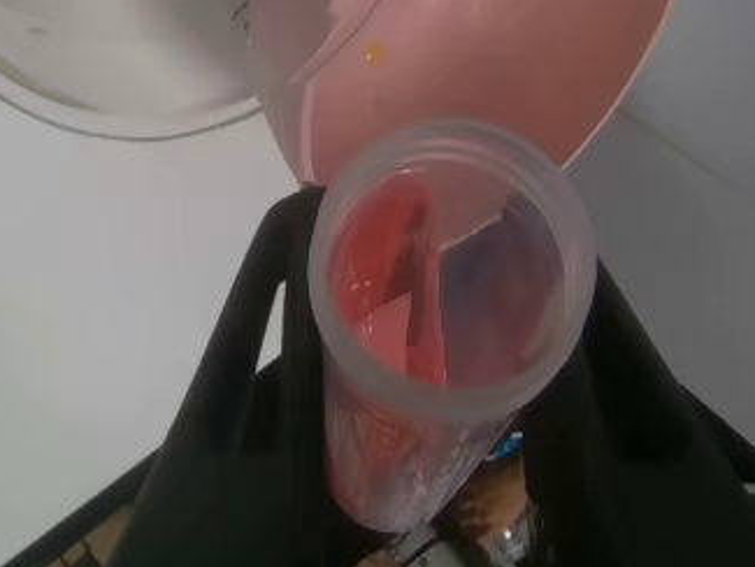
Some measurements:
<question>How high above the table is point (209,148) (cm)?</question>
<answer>0.0 cm.</answer>
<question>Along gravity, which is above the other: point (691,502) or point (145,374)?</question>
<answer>Point (691,502).</answer>
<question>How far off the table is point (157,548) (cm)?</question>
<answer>16.6 cm.</answer>
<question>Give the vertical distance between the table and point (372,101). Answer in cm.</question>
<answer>1.6 cm.</answer>
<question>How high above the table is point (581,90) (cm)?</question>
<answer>6.2 cm.</answer>
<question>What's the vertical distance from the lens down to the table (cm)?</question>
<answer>19.7 cm.</answer>
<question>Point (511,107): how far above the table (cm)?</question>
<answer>4.6 cm.</answer>
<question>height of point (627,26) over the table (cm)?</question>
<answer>6.4 cm.</answer>
